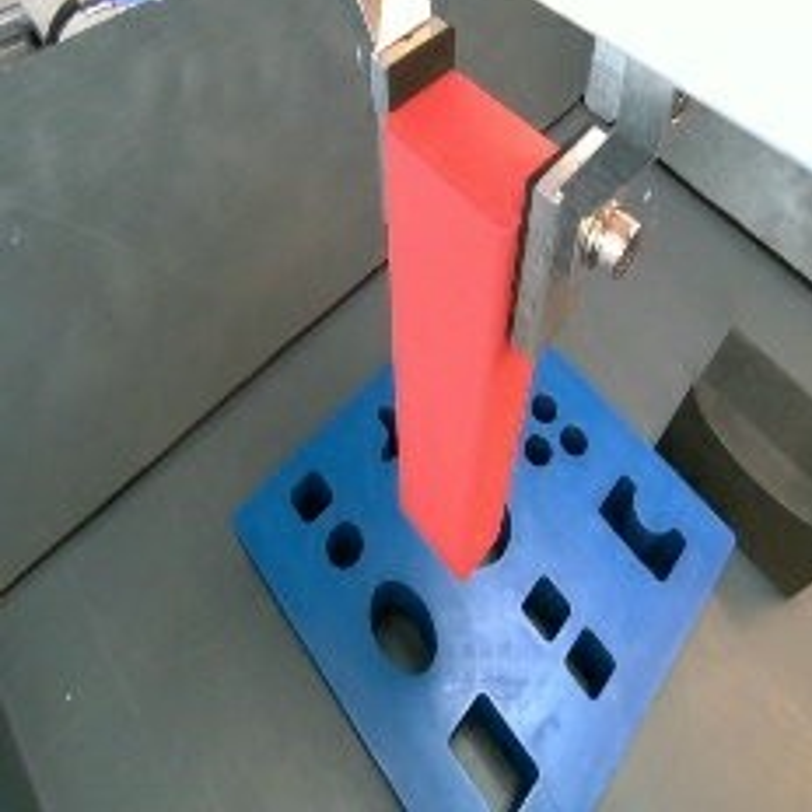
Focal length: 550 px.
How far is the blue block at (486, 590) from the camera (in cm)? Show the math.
Physical size ≈ 22.6 cm
Opposite edges: (352, 717), (642, 444)
Size in the image = √((642 - 352)² + (717 - 444)²) = 398 px
Distance from the camera = focal length · physical size / size in the image = 550 · 22.6 / 398 = 31.2 cm
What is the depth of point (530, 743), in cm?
29.1
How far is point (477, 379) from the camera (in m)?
0.150
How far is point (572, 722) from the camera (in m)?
0.297
